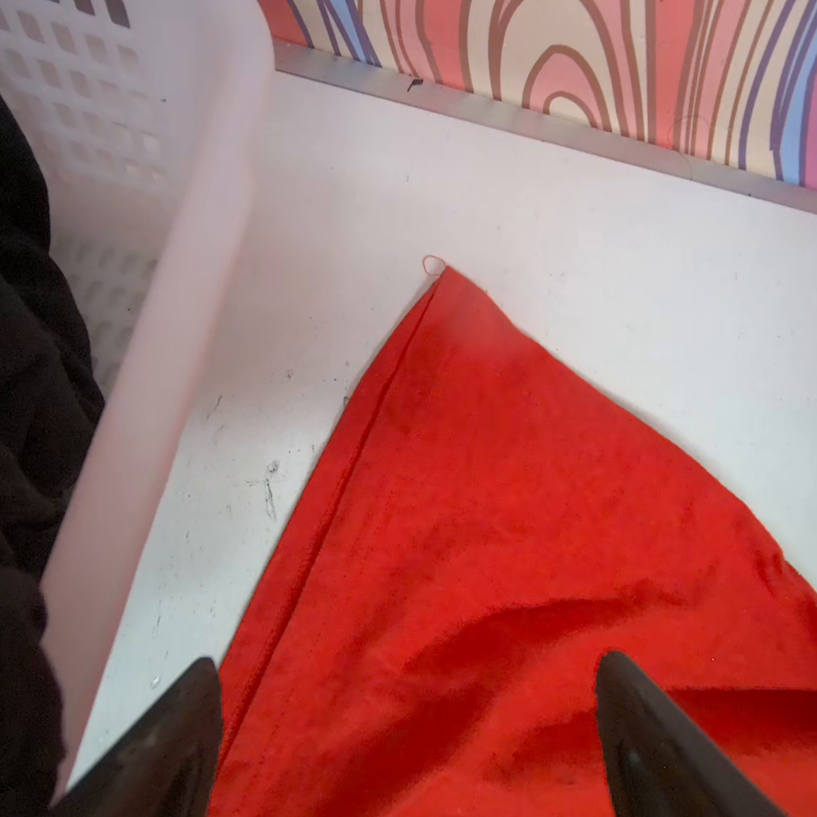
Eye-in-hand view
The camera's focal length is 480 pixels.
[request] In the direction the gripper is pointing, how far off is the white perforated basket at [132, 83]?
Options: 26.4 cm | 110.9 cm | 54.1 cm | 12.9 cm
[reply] 12.9 cm
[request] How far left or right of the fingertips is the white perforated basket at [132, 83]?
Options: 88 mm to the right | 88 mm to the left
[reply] 88 mm to the left
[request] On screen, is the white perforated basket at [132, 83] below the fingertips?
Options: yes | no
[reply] no
